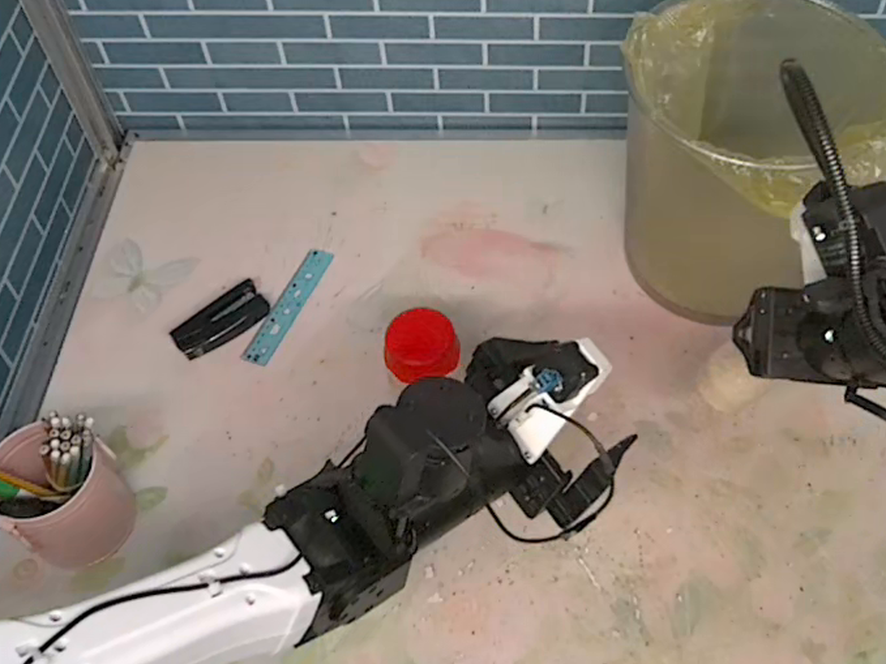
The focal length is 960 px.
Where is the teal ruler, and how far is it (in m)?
(294, 300), 1.074 m
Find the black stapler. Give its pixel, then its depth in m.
(235, 311), 1.030 m
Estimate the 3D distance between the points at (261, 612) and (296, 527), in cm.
6.2
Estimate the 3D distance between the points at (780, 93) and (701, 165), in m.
0.231
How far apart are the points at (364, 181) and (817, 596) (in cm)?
68.9
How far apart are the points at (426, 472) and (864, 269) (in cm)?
29.3
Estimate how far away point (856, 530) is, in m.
0.914
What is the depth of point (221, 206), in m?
1.158
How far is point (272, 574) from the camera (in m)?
0.550
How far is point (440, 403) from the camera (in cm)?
60.3
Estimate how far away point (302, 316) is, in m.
1.065
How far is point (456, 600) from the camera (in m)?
0.867
